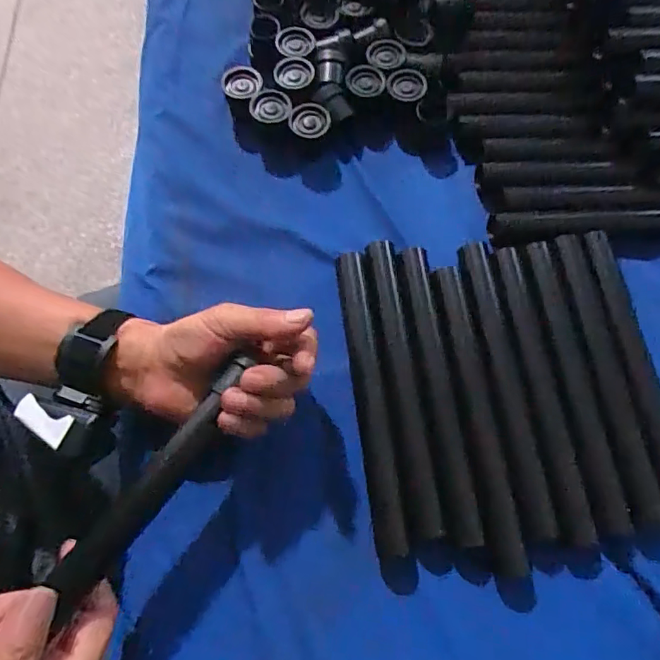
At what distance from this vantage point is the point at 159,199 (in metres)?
0.439

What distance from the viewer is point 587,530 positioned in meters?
0.349

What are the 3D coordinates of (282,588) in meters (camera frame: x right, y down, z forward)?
(-0.032, 0.174, 0.341)

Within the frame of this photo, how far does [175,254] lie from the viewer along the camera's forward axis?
0.417 metres

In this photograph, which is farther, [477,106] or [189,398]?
[477,106]

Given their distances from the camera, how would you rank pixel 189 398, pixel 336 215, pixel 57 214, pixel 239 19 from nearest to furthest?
pixel 189 398
pixel 336 215
pixel 239 19
pixel 57 214

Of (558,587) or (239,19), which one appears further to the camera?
(239,19)

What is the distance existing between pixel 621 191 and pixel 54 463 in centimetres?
54.9

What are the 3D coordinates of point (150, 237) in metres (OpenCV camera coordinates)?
(-0.152, -0.078, 0.428)

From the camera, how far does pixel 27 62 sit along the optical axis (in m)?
1.312

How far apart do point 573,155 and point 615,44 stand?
106 millimetres

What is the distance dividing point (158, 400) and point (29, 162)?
122.4 centimetres

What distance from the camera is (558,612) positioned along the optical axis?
1.123ft

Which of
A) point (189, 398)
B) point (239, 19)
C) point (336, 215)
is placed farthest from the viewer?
point (239, 19)

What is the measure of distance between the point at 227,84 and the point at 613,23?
0.350 meters

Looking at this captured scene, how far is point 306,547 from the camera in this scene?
347mm

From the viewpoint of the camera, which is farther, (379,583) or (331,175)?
(331,175)

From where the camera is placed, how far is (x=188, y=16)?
512 mm

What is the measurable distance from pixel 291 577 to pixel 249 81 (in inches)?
15.77

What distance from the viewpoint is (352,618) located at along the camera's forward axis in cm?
33.8

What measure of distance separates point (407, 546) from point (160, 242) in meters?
0.305

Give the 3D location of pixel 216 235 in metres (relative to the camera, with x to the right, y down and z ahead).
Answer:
(-0.095, -0.080, 0.426)

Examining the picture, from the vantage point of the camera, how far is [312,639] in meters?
0.333
